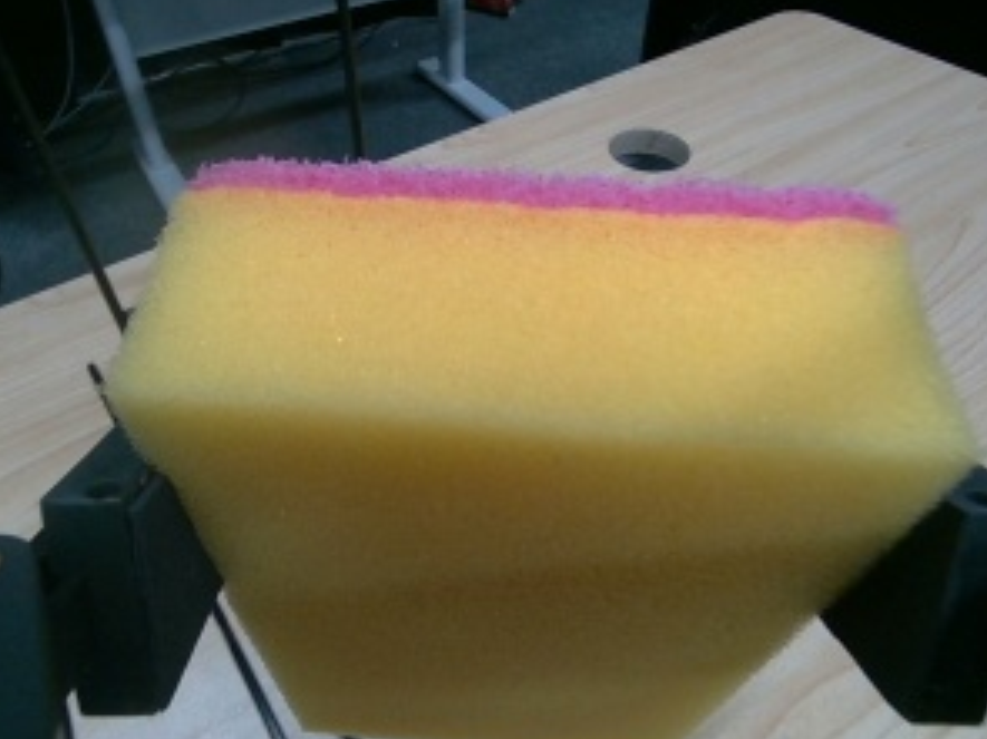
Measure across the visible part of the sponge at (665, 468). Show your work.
Physical span ~ 6.0 cm
Edges: (136, 442), (951, 483)
Apparent span = sqrt((951 - 136)**2 + (483 - 442)**2) = 816 px
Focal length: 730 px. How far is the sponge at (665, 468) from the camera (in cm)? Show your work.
Distance = focal length * physical span / apparent span = 730 * 6.0 / 816 = 5.4 cm
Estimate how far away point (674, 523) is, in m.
0.058
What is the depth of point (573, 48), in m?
2.008
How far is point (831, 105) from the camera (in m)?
0.477
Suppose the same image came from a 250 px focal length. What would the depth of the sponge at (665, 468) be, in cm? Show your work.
Distance = focal length * physical span / apparent span = 250 * 6.0 / 816 = 1.8 cm
